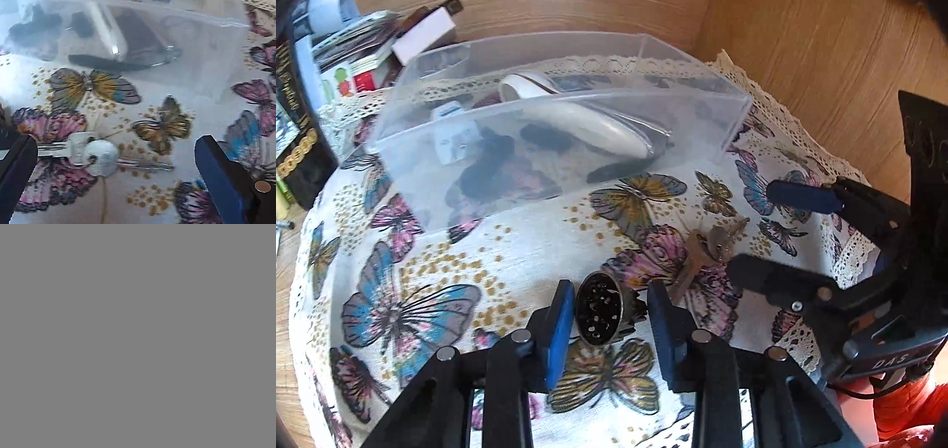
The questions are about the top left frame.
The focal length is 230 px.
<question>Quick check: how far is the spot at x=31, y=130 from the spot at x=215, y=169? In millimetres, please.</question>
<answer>131 mm</answer>
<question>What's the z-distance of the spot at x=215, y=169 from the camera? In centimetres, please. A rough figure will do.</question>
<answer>9 cm</answer>
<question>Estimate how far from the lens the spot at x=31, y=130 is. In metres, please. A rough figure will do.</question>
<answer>0.16 m</answer>
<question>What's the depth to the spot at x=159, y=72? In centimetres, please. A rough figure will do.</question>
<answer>18 cm</answer>
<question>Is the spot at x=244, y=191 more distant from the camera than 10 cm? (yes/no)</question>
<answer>No</answer>
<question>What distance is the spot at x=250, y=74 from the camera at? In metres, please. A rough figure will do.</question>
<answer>0.20 m</answer>
